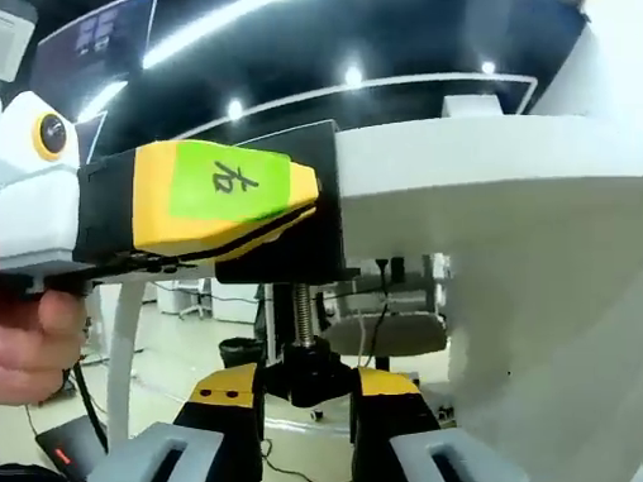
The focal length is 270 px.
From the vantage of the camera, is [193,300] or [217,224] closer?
[217,224]

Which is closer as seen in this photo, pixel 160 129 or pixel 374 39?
pixel 374 39

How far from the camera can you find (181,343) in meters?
2.223

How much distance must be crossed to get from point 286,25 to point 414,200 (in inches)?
114.95

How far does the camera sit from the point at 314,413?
3.610 ft

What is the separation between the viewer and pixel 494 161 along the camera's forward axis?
0.072m

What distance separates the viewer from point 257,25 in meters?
1.976

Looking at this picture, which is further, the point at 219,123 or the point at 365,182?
the point at 219,123

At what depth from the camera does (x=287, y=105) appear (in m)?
3.291

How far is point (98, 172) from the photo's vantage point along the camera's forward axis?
0.048 metres

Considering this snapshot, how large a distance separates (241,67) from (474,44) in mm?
2789

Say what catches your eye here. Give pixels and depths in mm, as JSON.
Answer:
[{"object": "black knob", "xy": [306, 380], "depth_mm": 99}, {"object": "black fixture", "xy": [318, 246], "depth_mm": 85}, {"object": "white desk", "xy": [500, 187], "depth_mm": 78}]

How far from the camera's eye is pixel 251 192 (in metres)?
0.064

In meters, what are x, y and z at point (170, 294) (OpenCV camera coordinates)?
(-2.269, 0.811, 3.513)

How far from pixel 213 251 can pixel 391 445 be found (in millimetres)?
75

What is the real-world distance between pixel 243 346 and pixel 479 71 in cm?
386.6

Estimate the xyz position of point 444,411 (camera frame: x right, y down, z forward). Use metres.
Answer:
(0.550, 0.748, 0.907)

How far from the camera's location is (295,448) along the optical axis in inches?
32.67
